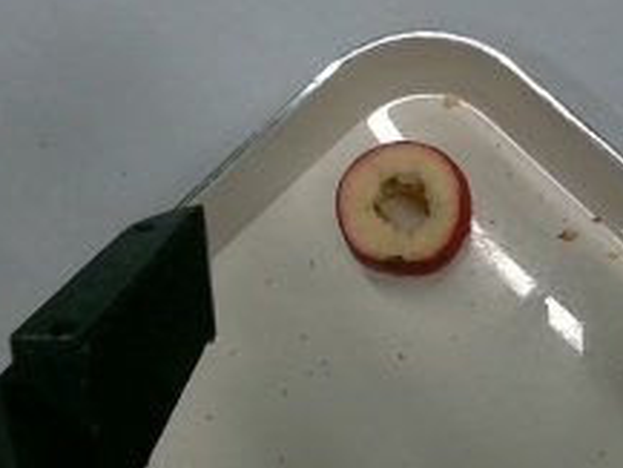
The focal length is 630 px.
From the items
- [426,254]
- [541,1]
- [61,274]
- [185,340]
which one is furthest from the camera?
[61,274]

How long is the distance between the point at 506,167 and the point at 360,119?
38 mm

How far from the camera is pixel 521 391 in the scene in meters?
0.134

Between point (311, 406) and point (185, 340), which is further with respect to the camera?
point (311, 406)

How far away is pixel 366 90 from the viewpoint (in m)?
0.150

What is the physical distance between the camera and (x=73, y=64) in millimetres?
184

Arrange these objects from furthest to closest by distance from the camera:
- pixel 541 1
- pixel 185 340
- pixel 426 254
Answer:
pixel 541 1 → pixel 426 254 → pixel 185 340

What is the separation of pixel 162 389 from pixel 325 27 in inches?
4.45

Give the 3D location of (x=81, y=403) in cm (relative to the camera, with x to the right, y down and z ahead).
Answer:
(-2.3, 1.7, 6.8)

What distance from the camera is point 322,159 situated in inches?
6.16

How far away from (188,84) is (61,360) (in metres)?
0.119

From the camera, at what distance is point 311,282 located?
0.151 meters

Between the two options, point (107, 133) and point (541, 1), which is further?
point (107, 133)

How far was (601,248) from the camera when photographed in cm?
13.5

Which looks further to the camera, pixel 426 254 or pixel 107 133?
pixel 107 133

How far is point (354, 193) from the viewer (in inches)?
5.27

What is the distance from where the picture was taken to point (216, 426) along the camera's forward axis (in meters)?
0.152

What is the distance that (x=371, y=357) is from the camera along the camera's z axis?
5.68 inches

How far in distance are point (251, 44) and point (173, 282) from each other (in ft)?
0.331

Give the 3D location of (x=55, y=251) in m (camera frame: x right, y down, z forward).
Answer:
(-0.067, 0.004, 0.175)

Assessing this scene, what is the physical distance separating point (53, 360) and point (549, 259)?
0.106 metres

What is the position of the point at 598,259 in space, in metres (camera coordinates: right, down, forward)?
(0.065, 0.006, 0.134)

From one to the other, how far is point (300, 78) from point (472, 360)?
0.084 metres
